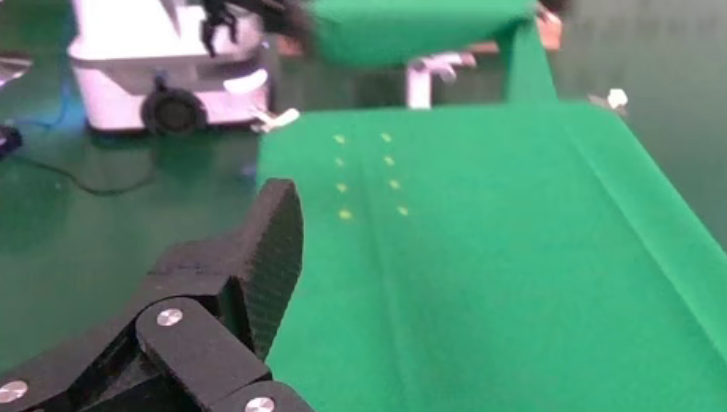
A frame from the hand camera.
the point at [644, 365] depth (from camera)	659mm
the point at [493, 373]/the point at [496, 142] closer to camera	The point at [493, 373]
the point at [718, 373] range from camera	641mm
the point at [694, 367] range from camera	649mm
